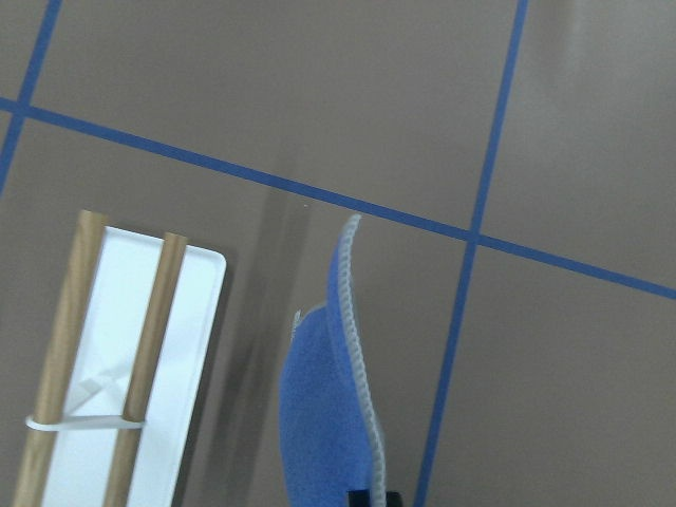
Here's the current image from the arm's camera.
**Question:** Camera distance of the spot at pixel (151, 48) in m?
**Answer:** 0.420 m

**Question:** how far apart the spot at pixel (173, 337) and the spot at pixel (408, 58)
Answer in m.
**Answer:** 0.326 m

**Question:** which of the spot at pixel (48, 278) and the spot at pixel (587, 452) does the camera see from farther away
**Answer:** the spot at pixel (587, 452)

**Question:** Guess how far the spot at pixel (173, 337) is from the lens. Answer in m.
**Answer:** 0.408 m

